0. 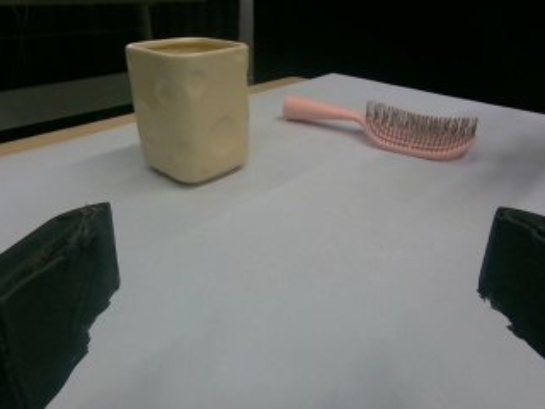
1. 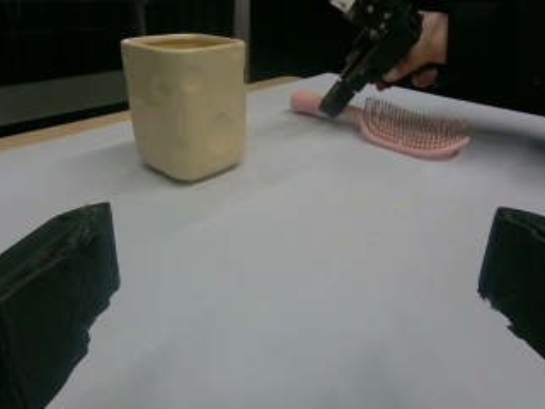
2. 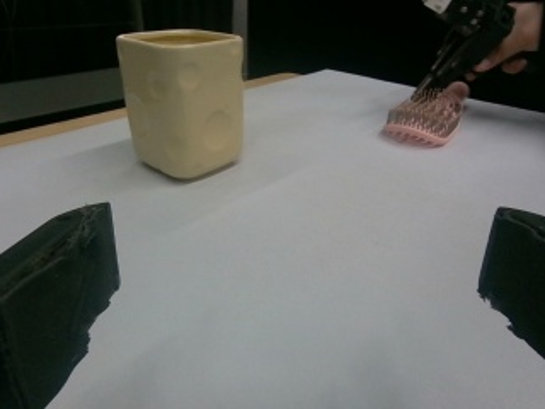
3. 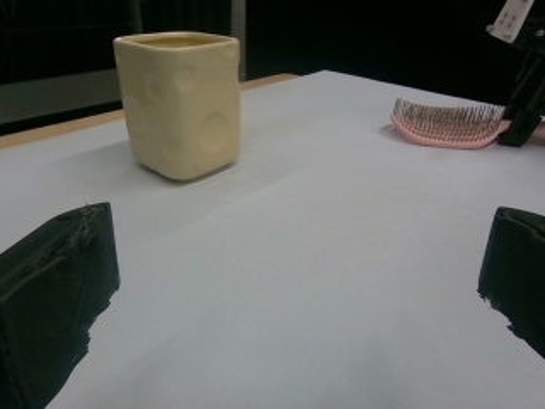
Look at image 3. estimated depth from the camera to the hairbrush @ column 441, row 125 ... 430 millimeters
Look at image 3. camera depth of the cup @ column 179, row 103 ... 275 millimeters
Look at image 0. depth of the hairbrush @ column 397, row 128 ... 418 millimeters
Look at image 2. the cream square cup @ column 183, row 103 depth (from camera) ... 275 millimeters
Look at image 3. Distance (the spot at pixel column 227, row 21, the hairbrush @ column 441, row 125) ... 1829 millimeters
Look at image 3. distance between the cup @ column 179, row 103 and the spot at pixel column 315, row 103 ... 309 millimeters
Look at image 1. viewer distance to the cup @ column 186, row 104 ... 278 millimeters
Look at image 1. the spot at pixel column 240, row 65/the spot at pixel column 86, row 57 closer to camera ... The spot at pixel column 240, row 65
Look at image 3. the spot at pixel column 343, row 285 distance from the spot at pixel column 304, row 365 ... 61 millimeters
